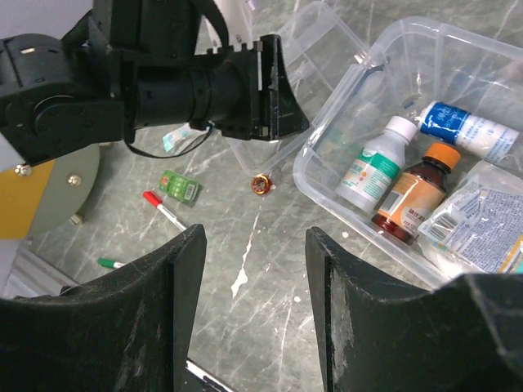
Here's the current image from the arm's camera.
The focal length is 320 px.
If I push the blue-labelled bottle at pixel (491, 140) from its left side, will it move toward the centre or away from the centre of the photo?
away from the centre
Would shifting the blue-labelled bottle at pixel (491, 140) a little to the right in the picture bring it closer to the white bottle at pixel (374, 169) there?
no
